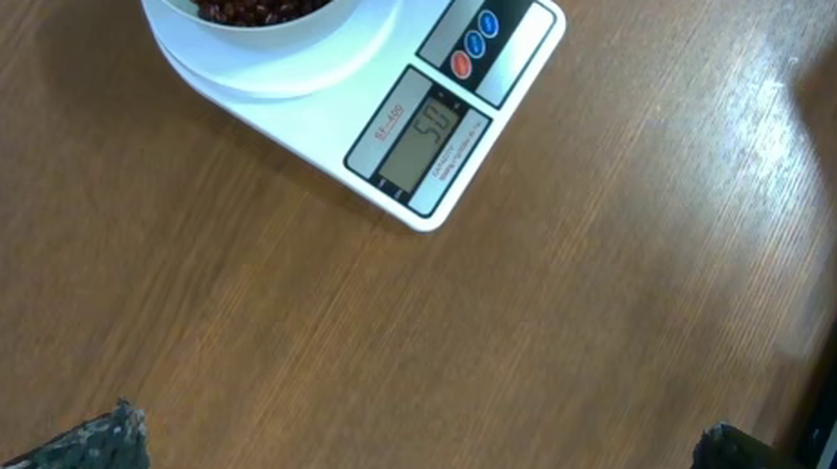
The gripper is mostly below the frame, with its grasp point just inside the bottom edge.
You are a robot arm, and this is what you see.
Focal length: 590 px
Question: Gripper pointing at the scale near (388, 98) with under 1cm of offset from its axis?
(a) Yes (b) No
Answer: (b)

Question: What's the image-vertical offset of the red button from the gripper's line in the wrist camera?
Answer: Up by 1.9cm

Question: Teleop check — nudging the hand 10cm forward, would it still be short of the red button?
(a) No (b) Yes
Answer: (b)

